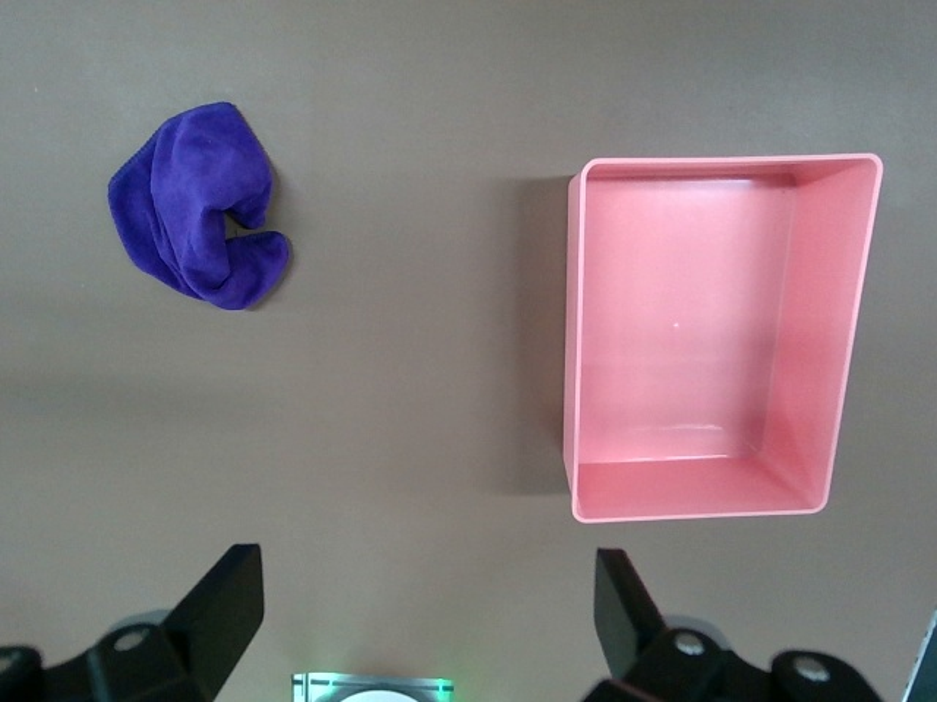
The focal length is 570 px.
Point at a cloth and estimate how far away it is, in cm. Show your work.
Location: (198, 204)
Edges: (162, 124), (242, 309)
Span in pixels = √((242 - 162)² + (309 - 124)²) = 202 px
Real span ≈ 17.7 cm
Depth = focal length × real span / span in pixels = 570 × 17.7 / 202 = 49.9 cm
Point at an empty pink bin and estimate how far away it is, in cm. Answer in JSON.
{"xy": [573, 338], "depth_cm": 51.0}
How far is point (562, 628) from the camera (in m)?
0.682
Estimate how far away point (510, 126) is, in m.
0.526
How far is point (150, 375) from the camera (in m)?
0.581
